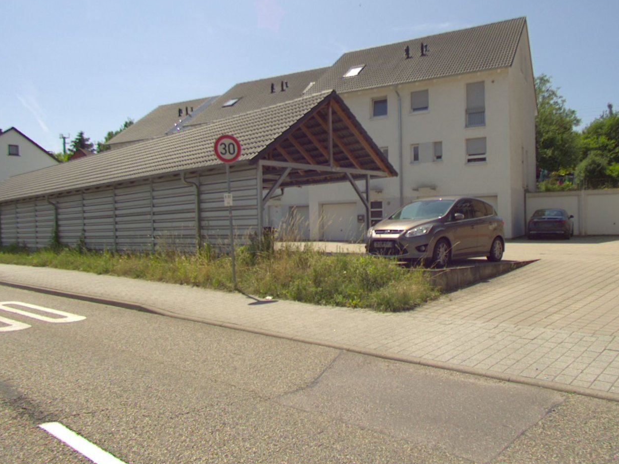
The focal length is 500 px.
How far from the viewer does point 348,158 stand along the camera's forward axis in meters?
17.1

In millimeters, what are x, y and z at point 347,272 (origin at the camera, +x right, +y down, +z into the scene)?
(703, 721, 9199)

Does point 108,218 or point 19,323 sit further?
point 108,218

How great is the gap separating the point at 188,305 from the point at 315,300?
2.41m

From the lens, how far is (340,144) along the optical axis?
1646 centimetres

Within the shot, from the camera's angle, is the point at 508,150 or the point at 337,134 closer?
the point at 337,134

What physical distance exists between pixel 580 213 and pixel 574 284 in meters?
19.9

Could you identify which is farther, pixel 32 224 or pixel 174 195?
pixel 32 224

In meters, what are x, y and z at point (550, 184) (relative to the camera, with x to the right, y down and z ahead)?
(16.37, -3.18, 33.53)

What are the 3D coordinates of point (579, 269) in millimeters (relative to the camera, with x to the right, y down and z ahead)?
(6251, 837, 11413)

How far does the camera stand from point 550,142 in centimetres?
4554

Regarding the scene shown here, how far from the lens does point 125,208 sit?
59.6 feet

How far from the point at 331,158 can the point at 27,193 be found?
52.3 feet

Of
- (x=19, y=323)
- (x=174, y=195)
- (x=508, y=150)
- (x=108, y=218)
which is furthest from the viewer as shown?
(x=508, y=150)

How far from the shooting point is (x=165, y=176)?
52.2 feet

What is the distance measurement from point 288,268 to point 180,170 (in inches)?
223

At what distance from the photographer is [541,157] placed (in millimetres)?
44115

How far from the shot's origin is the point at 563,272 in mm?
10901

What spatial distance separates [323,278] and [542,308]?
3.81m

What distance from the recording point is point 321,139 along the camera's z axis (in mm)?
16902

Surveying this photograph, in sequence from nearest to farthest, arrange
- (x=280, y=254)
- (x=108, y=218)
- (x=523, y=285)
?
(x=523, y=285) → (x=280, y=254) → (x=108, y=218)

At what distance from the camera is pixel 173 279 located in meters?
12.8

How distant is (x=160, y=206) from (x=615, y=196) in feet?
76.3
